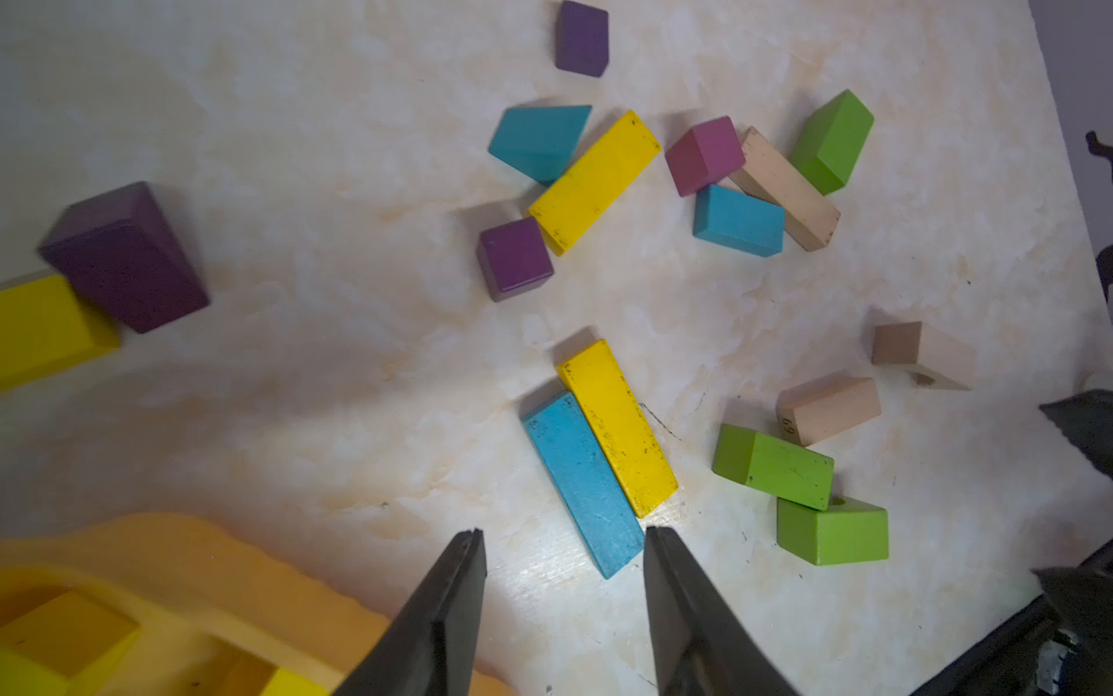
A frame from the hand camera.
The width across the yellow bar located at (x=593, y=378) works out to 2.9 centimetres.
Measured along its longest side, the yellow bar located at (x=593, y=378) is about 9.0 centimetres.
